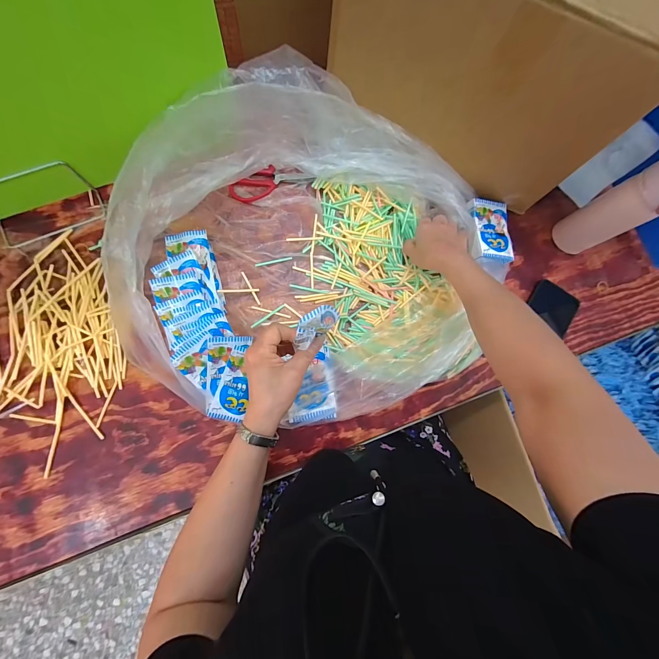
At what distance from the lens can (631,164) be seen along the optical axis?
555mm

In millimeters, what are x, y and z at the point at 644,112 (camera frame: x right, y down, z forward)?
(358, -247, 352)

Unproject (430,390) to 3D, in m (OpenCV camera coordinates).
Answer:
(0.161, 0.097, 0.492)

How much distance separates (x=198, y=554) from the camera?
1.019ft

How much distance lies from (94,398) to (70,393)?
0.098 ft

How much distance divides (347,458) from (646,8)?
549 mm

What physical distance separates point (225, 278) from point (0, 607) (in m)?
1.293

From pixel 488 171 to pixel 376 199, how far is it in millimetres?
179

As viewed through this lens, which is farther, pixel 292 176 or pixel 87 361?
pixel 292 176

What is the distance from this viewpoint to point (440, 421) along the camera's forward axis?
54.7cm

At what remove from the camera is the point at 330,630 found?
0.187m

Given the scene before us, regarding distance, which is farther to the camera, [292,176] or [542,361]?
[292,176]

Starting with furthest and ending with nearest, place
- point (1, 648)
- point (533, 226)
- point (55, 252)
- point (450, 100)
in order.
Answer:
1. point (1, 648)
2. point (533, 226)
3. point (55, 252)
4. point (450, 100)

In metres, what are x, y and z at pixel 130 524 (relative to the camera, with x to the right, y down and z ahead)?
(-0.276, 0.271, 0.429)

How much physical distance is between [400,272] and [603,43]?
320mm

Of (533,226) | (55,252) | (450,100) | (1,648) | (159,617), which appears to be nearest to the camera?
(159,617)

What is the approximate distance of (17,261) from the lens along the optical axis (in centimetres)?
46.2

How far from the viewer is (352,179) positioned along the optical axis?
20.14 inches

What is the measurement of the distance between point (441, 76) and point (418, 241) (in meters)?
0.197

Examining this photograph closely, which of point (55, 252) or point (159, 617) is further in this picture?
point (55, 252)

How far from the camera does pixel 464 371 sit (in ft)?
1.632

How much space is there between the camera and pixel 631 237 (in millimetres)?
580

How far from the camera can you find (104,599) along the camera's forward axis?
37.28 inches
